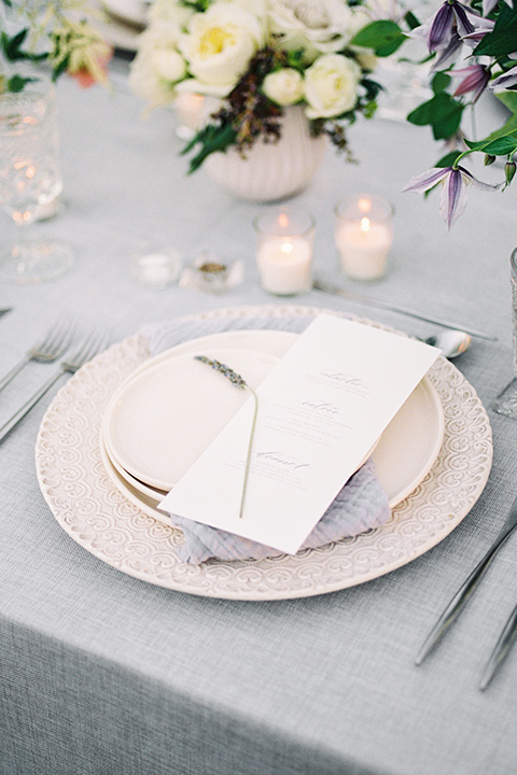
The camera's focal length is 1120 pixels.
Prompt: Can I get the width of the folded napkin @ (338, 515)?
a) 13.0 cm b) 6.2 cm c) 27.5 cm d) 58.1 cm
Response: a) 13.0 cm

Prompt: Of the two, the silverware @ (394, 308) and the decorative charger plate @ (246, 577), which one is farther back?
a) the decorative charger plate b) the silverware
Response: b) the silverware

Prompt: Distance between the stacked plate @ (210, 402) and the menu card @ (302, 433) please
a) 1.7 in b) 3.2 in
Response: b) 3.2 in

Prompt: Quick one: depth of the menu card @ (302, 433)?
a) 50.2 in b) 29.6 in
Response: b) 29.6 in

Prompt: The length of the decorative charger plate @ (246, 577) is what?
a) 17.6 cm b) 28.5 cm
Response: b) 28.5 cm

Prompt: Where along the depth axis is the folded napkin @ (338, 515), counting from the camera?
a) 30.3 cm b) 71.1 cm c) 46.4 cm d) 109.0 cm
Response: b) 71.1 cm

